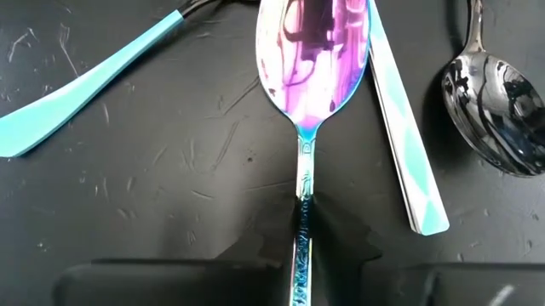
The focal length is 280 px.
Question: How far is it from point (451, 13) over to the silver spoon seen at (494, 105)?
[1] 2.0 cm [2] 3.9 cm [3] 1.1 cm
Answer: [2] 3.9 cm

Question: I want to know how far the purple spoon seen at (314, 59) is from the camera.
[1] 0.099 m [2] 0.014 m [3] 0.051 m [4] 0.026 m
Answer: [1] 0.099 m

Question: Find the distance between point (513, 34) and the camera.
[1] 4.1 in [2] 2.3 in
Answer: [1] 4.1 in

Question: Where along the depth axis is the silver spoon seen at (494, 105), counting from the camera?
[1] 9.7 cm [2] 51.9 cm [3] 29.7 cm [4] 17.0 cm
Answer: [1] 9.7 cm

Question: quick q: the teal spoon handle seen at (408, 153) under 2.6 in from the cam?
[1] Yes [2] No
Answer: [2] No

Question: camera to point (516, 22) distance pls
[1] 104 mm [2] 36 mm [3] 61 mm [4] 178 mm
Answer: [1] 104 mm

